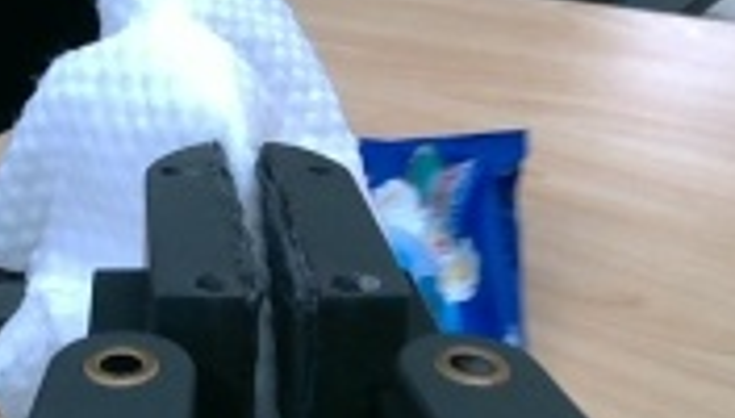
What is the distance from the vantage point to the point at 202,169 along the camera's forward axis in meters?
0.094

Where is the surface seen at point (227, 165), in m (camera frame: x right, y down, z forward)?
(-0.015, -0.005, 0.096)

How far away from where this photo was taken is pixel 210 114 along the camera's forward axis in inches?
4.15

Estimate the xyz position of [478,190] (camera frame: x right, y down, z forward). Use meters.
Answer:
(0.038, -0.007, 0.348)

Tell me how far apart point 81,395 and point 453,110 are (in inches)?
17.78

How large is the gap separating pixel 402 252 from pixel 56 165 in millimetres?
230

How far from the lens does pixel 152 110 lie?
10.8cm

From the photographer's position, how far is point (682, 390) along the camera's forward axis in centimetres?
33.0

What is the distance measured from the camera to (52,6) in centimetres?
120.5

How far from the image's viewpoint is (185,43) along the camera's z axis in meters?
0.112

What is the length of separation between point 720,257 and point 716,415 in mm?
84

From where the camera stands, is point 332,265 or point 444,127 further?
point 444,127

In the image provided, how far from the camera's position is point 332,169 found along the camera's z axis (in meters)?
0.099

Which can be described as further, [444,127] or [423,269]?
[444,127]

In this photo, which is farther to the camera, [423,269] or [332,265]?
[423,269]

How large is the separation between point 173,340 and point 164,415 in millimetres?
13

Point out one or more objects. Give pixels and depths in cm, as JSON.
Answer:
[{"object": "white wipe", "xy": [173, 85], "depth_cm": 10.8}]

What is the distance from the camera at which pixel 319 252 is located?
8.2cm
